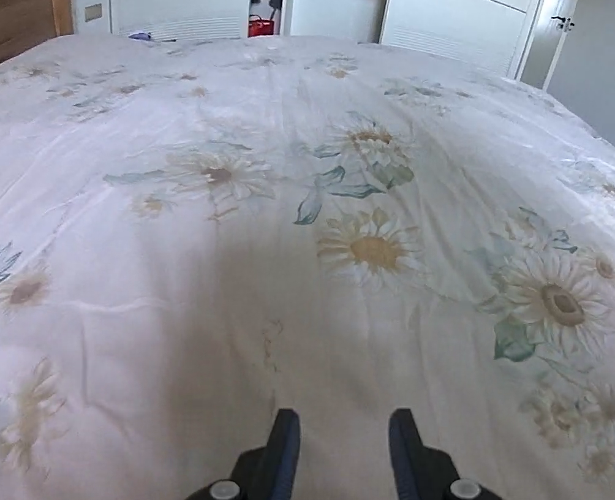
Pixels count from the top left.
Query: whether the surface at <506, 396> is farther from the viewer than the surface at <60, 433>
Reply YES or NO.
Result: YES
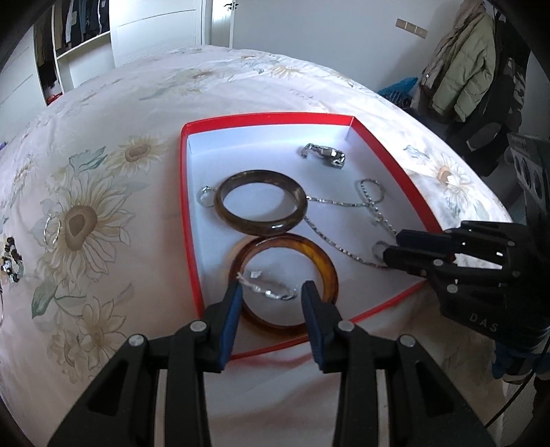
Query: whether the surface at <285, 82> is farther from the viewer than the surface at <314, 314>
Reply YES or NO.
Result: YES
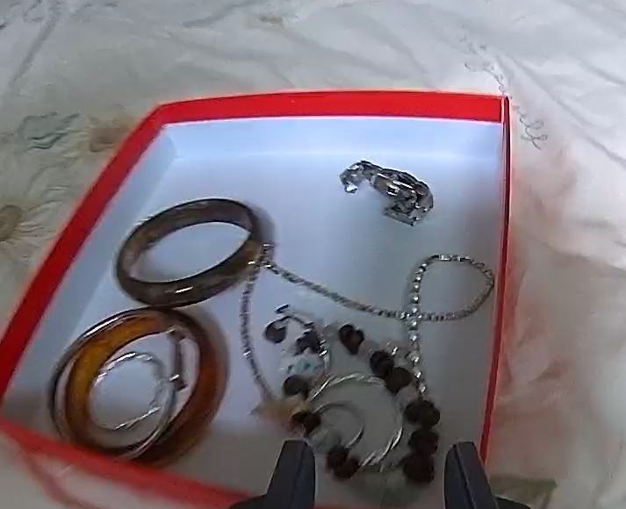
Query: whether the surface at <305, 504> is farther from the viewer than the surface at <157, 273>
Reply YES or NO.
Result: NO
